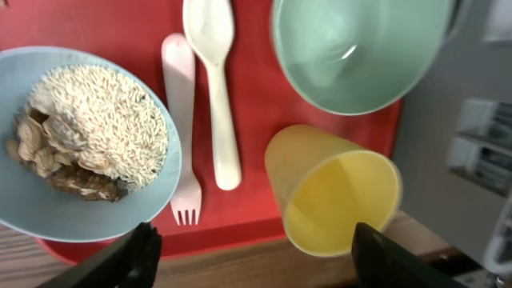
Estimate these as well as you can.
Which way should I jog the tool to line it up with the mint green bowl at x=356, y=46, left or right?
Right, judging by the image.

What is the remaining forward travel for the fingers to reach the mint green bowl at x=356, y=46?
5.9 in from the fingertips.

